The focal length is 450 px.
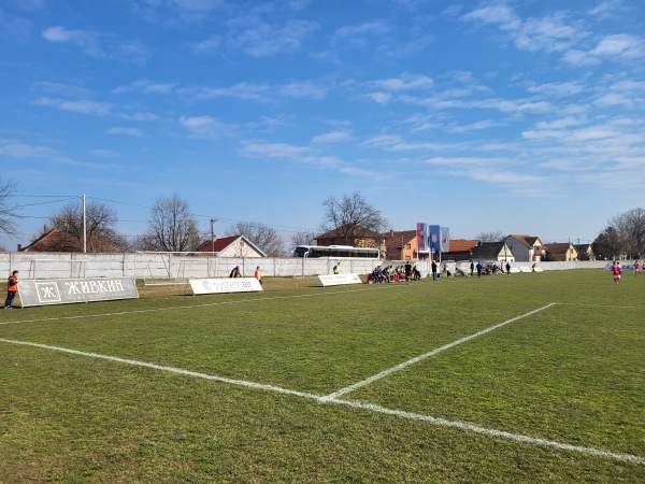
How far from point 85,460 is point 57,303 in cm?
1766

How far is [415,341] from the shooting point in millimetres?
9891

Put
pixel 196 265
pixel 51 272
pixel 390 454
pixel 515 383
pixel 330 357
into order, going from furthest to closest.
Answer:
pixel 196 265 → pixel 51 272 → pixel 330 357 → pixel 515 383 → pixel 390 454

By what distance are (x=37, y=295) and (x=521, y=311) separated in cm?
1892

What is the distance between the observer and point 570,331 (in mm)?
11297

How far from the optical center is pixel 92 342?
1000 centimetres

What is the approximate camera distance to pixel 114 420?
5.02 meters

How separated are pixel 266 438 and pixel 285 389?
1.65m

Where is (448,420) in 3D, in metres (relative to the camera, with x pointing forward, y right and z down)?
(4.93, 1.38, 1.94)

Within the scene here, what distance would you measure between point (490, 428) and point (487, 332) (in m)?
6.87

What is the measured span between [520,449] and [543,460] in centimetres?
26

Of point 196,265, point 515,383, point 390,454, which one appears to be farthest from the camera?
point 196,265

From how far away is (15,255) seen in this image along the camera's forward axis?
3206 centimetres

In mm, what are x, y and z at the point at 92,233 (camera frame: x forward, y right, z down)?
(68562, -34828, -1223)

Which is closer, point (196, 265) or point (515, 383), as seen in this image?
point (515, 383)

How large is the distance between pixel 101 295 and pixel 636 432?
21.2 meters

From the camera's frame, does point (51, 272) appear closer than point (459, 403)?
No

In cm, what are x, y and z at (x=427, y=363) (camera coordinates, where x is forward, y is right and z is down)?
(773, 179, 207)

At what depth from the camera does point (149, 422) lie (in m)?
4.95

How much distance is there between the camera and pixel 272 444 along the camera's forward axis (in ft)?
14.1

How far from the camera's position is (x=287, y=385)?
249 inches

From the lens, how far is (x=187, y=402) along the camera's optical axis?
5605 millimetres

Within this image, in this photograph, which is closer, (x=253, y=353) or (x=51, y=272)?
(x=253, y=353)
